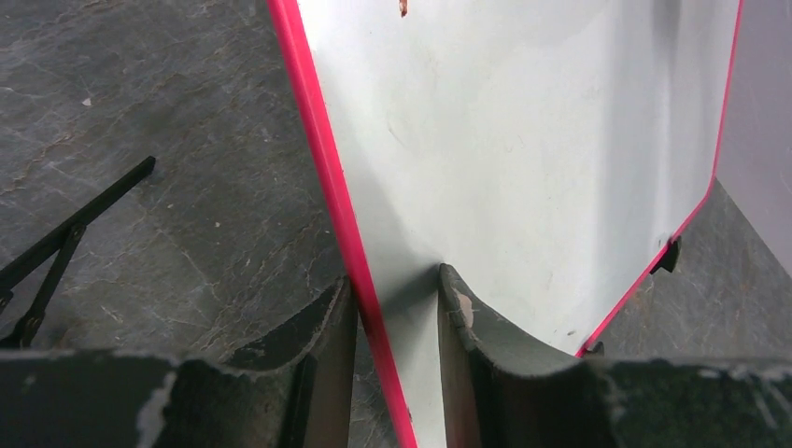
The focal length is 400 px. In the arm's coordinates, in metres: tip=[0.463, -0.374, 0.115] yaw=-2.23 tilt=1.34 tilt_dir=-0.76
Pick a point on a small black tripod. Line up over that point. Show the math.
Small black tripod: at (62, 240)
Spot straight below the gripper: (397, 275)
Offset right in the picture: about -0.135 m
Offset up in the picture: about 0.029 m
Picture right, in the arm's axes = (cos(yaw), sin(yaw)) = (cos(-2.23), sin(-2.23)) = (-0.612, -0.790)
Picture up, in the arm's axes = (-sin(yaw), cos(yaw)) = (0.790, -0.612)
Move = offset right * picture right + offset up * picture up = -0.135 * (-0.612, -0.790) + 0.029 * (0.790, -0.612) = (0.106, 0.089) m
Goal = tip + move = (0.463, -0.374) + (0.106, 0.089) = (0.569, -0.285) m
Length of the move = sqrt(0.106^2 + 0.089^2) = 0.138 m
Lined up already (within 0.02 m)? 0.138 >= 0.02, so no
